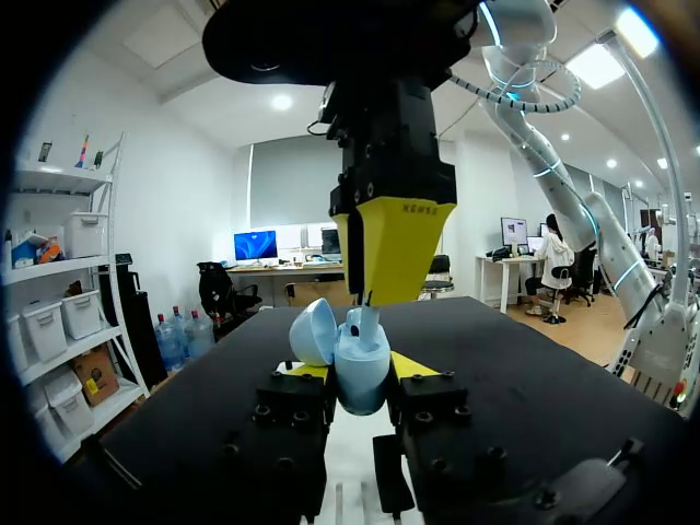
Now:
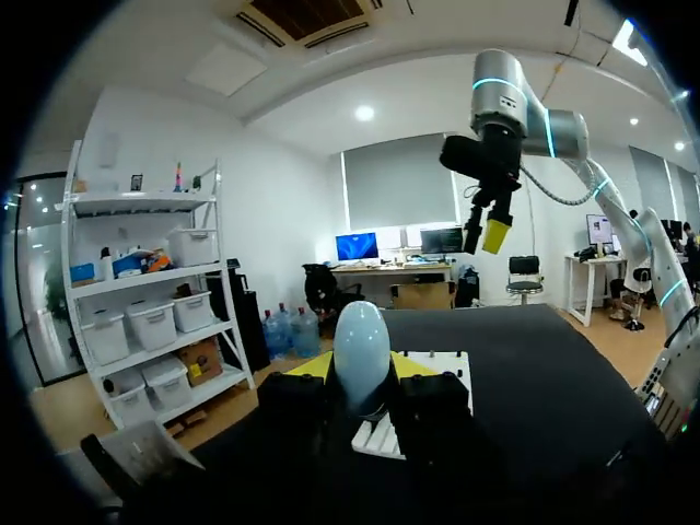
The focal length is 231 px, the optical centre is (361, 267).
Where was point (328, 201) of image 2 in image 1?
[230, 196]
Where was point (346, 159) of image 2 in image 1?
[254, 152]
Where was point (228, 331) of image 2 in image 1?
[118, 338]
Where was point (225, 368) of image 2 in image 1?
[122, 382]
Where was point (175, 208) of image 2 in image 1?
[75, 189]
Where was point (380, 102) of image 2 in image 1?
[299, 91]
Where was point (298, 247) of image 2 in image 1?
[195, 244]
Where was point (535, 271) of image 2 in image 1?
[444, 270]
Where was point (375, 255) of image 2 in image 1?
[274, 254]
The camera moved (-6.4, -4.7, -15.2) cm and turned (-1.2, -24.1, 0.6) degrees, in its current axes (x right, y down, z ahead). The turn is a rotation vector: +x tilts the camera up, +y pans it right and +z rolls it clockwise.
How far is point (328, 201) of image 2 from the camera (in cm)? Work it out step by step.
Match in image 1: (230, 196)
Lens distortion: too large to triangulate
Depth ≈ 338.1 cm
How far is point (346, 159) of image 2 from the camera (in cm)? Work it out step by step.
Match in image 1: (254, 152)
Lens distortion: too large to triangulate
Depth ≈ 325.6 cm
